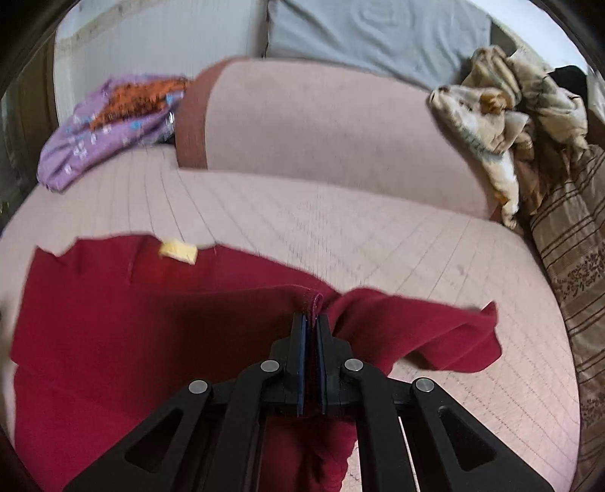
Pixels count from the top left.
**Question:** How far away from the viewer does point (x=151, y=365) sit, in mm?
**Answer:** 148 mm

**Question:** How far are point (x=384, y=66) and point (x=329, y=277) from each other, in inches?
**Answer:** 18.4 in

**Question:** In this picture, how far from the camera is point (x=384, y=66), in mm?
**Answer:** 351 mm

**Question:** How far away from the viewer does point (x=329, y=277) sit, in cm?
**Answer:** 24.2 cm

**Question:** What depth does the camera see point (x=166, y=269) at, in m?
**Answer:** 0.212 m

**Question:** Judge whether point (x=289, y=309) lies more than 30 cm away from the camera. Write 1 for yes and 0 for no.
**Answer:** 0

